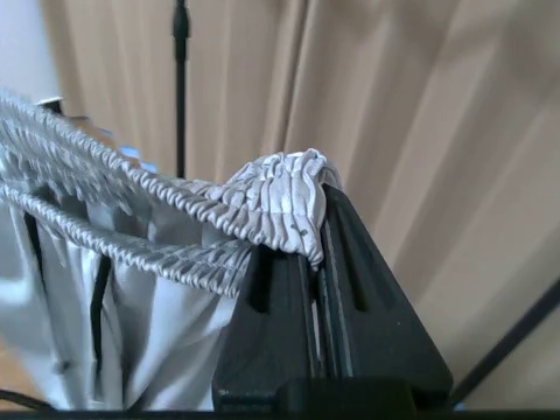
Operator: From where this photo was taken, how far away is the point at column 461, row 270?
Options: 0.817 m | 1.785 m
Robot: 0.817 m
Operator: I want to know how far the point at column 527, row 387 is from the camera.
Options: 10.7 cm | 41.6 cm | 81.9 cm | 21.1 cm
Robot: 81.9 cm
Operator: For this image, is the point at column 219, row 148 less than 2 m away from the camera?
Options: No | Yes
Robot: Yes
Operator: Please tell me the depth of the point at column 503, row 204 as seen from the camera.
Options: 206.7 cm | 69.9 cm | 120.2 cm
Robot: 69.9 cm
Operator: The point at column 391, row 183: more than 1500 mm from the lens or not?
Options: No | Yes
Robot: No
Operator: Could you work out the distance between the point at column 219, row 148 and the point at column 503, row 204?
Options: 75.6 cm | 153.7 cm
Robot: 75.6 cm
